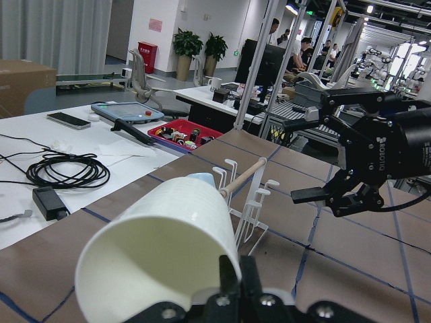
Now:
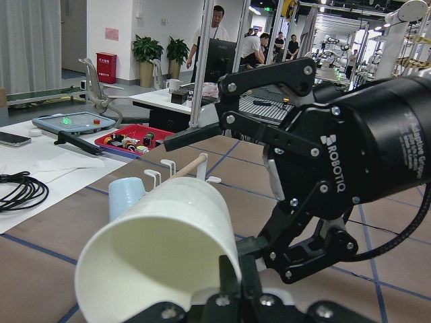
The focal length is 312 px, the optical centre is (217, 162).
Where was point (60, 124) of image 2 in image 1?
[116, 112]
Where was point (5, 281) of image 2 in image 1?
hidden
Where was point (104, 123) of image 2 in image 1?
[154, 115]
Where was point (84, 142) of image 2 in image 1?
[138, 132]
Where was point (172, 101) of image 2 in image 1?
[214, 99]
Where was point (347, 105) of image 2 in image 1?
moved
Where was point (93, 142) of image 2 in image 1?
[146, 132]
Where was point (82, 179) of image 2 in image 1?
[138, 166]
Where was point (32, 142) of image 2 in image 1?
[91, 126]
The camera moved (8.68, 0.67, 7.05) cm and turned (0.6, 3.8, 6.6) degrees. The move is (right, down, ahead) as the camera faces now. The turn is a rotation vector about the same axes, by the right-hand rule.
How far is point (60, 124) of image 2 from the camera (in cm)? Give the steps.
Match in image 1: (116, 112)
Lens distortion: small
With the camera's turn undone = (116, 112) rotated by (-0.6, -3.8, -6.6) degrees = (88, 128)
Shift in x = 88 - 60 = 28 px
Pixels from centre = 88 - 217 = -129 px
Depth = (focal length × move right - pixels from centre × move ahead) / shift = (312 × 8.68 - (-129) × 7.05) / 28 = (2708.16 - (-909.45)) / 28 = 3617.61 / 28 = 129.2 cm
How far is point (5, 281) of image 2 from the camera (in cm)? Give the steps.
Match in image 1: hidden, so can't triangulate
Depth ≈ 49.5 cm
